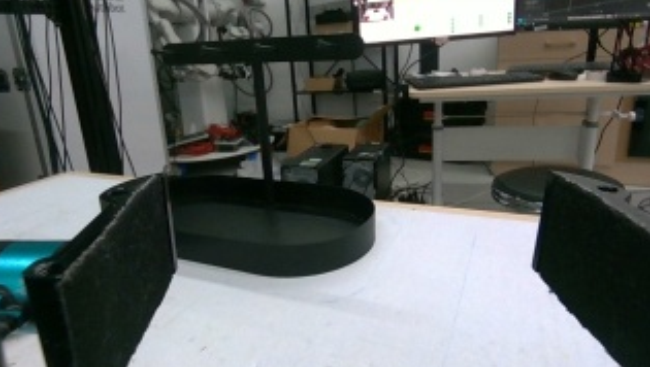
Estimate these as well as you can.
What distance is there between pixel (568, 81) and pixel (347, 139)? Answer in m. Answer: around 1.38 metres
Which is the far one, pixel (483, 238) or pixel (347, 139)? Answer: pixel (347, 139)
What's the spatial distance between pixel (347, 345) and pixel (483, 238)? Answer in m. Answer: around 0.20 metres
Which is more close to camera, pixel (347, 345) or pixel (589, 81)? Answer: pixel (347, 345)
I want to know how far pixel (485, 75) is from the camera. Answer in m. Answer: around 1.60 metres
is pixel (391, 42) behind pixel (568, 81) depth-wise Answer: yes
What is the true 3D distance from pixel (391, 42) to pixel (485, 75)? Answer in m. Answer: around 0.38 metres
